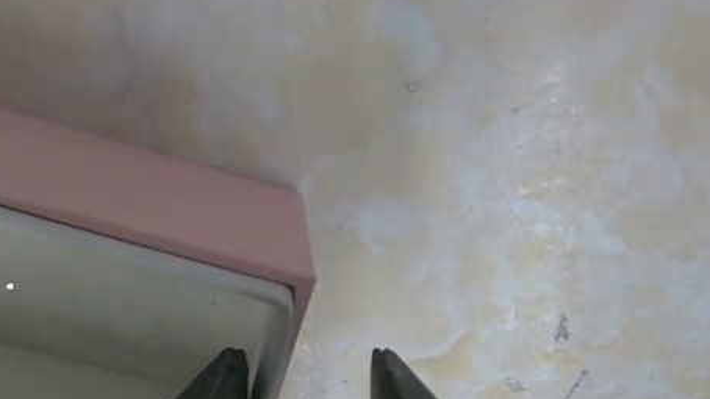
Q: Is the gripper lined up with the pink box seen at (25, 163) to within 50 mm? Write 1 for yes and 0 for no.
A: 0
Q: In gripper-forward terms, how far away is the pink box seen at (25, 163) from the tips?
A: 0.037 m
